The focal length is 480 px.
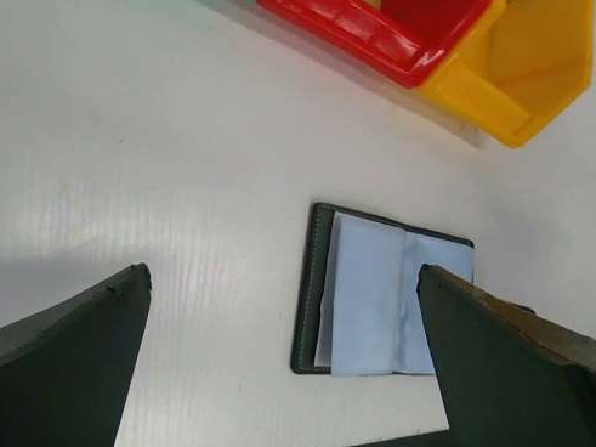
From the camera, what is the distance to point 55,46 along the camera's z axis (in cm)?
20.9

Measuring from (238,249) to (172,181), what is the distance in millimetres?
51

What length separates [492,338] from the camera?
0.099 m

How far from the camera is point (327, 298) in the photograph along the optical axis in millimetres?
280

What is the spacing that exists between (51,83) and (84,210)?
58 mm

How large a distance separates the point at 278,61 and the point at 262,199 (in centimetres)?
8.2

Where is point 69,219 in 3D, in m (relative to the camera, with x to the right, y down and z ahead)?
(-0.102, -0.002, 0.210)

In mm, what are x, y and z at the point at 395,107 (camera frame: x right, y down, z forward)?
(67, -80, 330)

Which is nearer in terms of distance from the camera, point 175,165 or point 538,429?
point 538,429

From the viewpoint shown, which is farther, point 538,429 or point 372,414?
point 372,414

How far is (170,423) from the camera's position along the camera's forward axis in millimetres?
234

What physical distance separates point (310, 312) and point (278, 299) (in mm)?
21

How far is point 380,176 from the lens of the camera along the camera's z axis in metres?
0.319

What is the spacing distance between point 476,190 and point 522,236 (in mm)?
74

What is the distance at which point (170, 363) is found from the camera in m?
0.235

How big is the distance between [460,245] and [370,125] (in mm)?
113

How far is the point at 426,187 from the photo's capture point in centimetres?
34.6

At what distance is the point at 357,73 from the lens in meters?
0.311

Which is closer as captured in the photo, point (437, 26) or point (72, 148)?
point (72, 148)

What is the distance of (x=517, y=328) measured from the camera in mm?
93

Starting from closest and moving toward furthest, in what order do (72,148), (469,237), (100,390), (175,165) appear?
(100,390)
(72,148)
(175,165)
(469,237)

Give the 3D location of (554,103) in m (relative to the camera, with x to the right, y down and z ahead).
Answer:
(0.183, -0.085, 0.341)

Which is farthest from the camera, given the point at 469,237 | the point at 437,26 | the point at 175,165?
the point at 469,237
